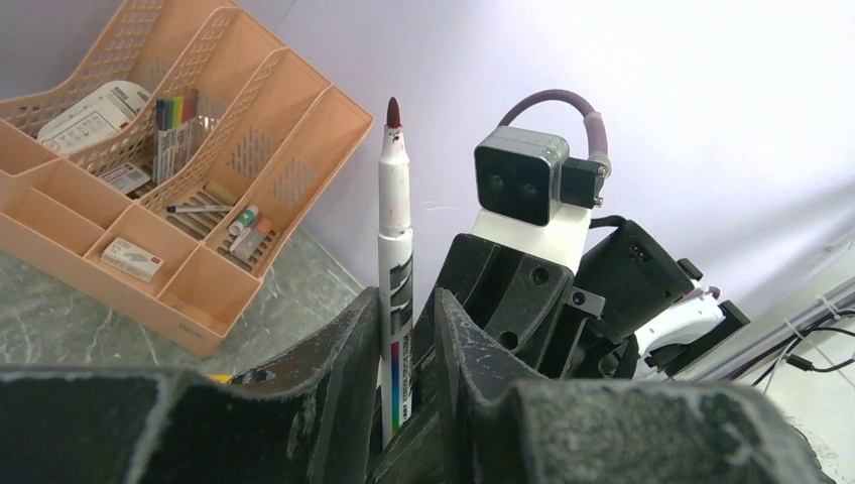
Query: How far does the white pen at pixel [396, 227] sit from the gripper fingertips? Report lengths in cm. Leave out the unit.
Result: 4.0
